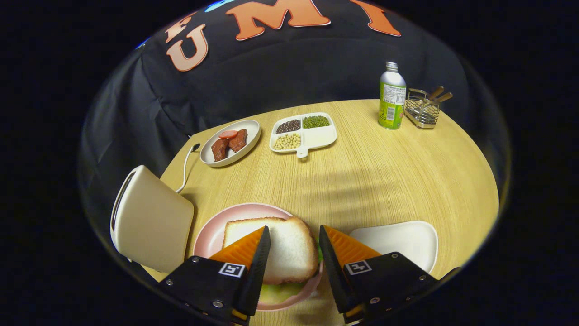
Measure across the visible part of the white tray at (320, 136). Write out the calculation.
Actual span ≈ 16.3 cm
Opposite edges: (269, 142), (335, 129)
Span in the image = √((335 − 269)² + (142 − 129)²) = 67 px
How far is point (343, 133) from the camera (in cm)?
33.4
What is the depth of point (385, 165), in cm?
23.8
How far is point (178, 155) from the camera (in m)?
0.508
